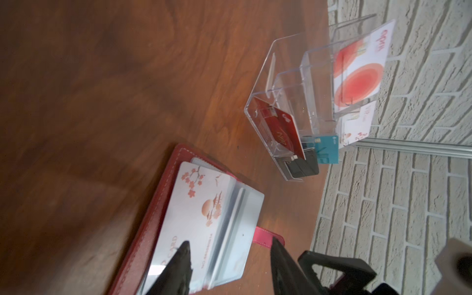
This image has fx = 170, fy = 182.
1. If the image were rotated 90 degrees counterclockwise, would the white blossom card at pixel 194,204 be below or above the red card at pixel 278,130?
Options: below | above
below
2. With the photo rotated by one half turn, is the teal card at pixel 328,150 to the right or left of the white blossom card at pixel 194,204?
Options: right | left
left
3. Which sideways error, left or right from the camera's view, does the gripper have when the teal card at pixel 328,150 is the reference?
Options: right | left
left
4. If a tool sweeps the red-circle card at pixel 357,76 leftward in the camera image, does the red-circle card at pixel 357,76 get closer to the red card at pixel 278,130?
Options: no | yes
yes
